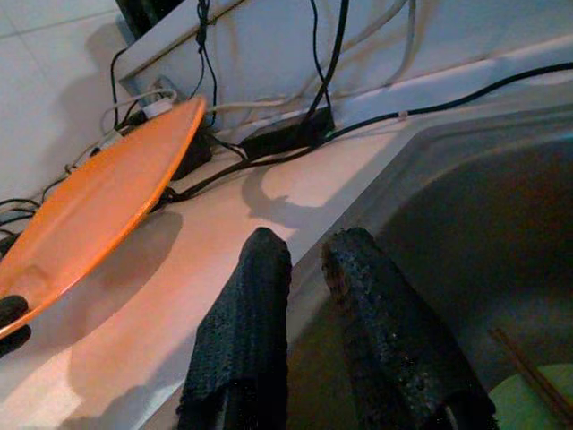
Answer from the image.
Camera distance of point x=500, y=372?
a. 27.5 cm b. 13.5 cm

a. 27.5 cm

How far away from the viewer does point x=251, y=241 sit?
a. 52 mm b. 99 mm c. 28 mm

b. 99 mm

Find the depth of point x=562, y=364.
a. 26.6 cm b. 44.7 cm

a. 26.6 cm

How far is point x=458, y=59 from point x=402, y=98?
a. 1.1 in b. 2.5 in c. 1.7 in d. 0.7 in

b. 2.5 in

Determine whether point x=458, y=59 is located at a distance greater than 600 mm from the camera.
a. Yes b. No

b. No

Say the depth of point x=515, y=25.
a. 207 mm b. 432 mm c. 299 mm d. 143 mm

c. 299 mm

